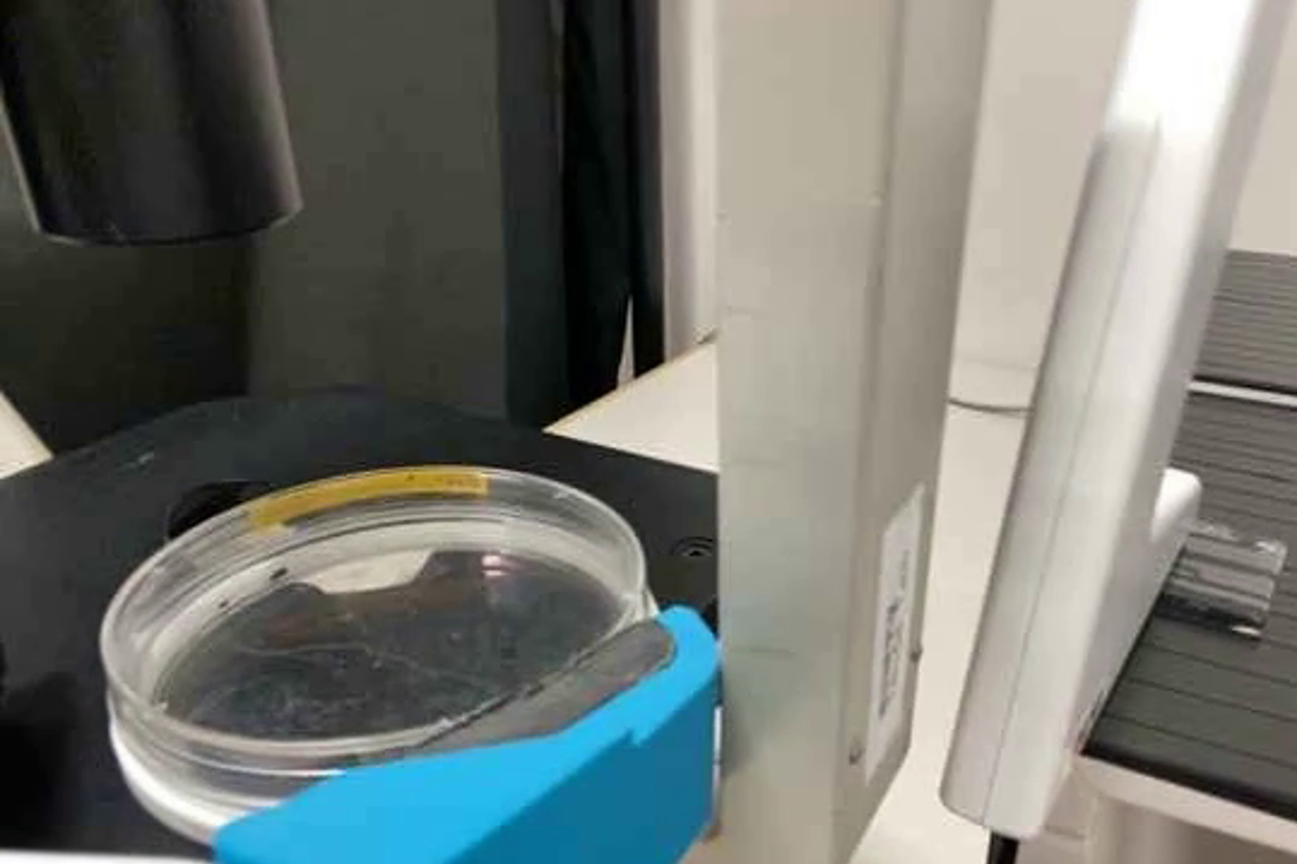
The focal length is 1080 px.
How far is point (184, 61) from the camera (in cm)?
17.7
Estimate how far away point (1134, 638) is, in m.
0.248
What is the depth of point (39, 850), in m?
0.167
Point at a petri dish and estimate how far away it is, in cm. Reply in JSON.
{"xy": [340, 619], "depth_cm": 21.8}
